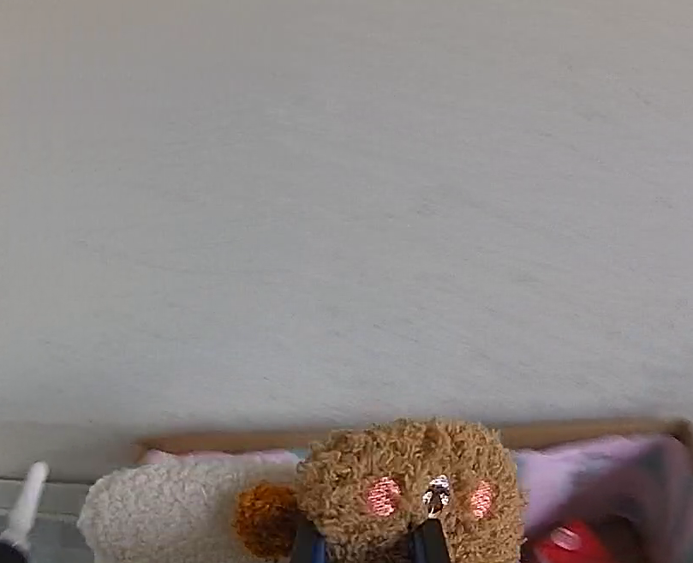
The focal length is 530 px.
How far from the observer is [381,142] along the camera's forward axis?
20.9cm

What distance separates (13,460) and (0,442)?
0.021 metres

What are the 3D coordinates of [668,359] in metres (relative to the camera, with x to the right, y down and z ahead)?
(0.184, 0.036, 0.259)

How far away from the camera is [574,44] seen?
18.0 cm

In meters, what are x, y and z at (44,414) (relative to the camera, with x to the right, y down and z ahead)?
(-0.206, 0.079, 0.307)

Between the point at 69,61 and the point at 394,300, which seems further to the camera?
the point at 394,300

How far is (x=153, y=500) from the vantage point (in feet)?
0.413

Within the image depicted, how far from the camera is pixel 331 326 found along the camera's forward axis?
0.854 feet

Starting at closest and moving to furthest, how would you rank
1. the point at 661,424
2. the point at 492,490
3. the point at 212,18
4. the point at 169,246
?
1. the point at 492,490
2. the point at 212,18
3. the point at 169,246
4. the point at 661,424

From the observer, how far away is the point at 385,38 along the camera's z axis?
0.187m

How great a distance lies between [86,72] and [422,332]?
201mm

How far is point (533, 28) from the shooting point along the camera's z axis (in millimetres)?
179

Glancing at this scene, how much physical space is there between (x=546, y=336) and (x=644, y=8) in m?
0.169

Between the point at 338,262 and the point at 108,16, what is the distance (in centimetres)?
15.3

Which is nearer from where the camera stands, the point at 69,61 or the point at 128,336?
the point at 69,61

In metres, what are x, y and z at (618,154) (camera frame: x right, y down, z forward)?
(0.115, -0.060, 0.203)

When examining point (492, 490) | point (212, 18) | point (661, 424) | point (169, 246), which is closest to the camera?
point (492, 490)

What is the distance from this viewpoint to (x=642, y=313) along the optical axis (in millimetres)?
244

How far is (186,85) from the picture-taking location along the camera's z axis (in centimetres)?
20.0

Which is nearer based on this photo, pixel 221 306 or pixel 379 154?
pixel 379 154

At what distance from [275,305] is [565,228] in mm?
141

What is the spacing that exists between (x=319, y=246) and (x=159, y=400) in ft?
0.461

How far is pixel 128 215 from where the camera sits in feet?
0.754
